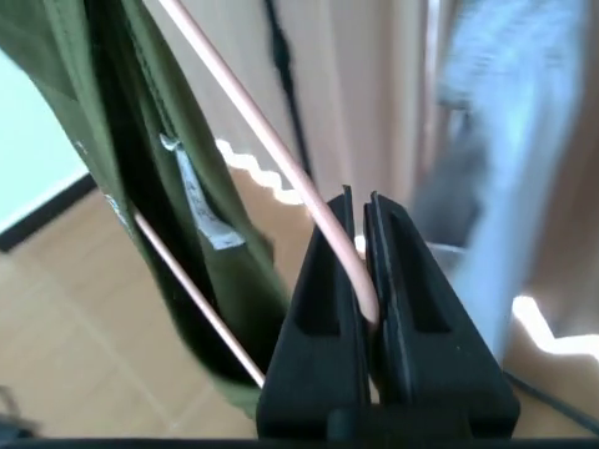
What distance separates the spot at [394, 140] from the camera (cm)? 87.5 cm
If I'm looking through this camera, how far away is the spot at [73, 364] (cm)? 132.6 cm
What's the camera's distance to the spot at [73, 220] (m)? 1.701 m
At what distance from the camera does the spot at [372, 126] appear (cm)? 88.5 cm
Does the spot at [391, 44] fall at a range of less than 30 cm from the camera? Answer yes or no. no
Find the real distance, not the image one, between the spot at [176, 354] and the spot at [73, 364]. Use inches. 13.5 in
